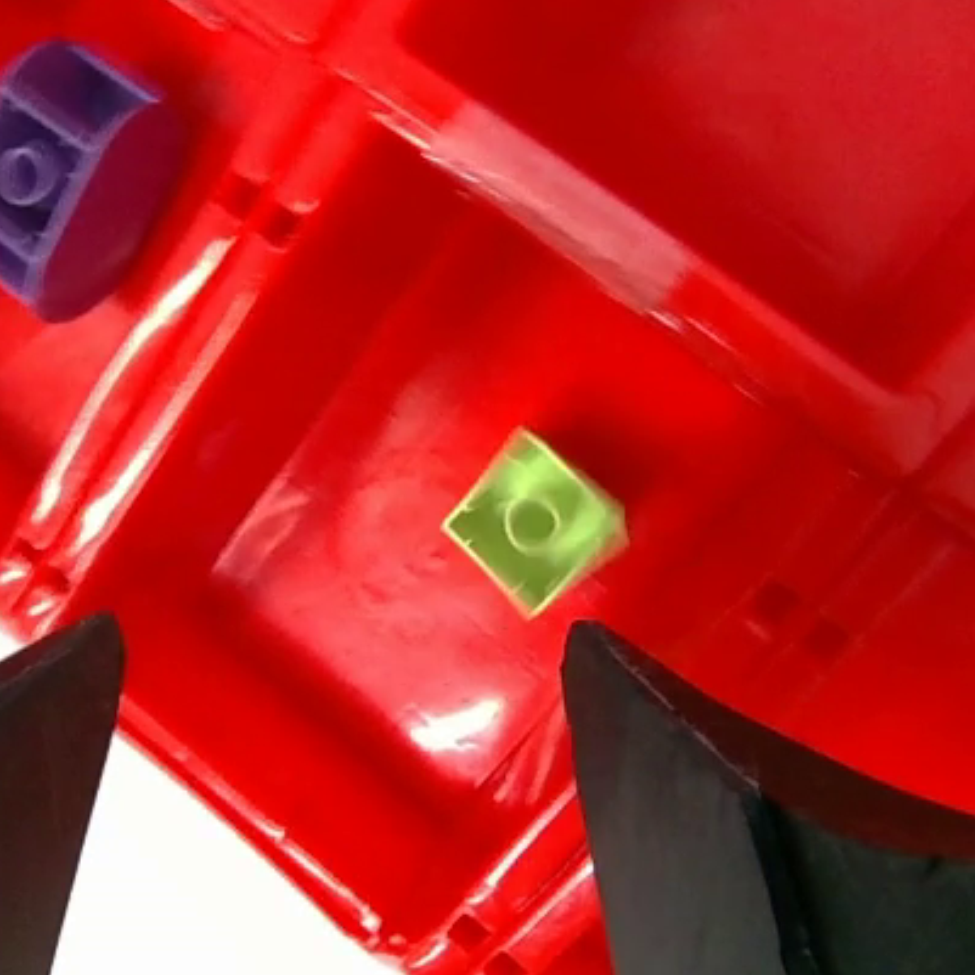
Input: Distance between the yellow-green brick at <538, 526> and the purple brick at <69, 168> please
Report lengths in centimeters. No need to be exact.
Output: 14
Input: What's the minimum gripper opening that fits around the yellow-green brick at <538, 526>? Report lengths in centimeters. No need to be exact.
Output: 3
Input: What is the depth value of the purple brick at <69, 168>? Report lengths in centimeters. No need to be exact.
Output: 22
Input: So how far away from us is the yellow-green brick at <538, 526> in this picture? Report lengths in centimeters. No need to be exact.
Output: 22
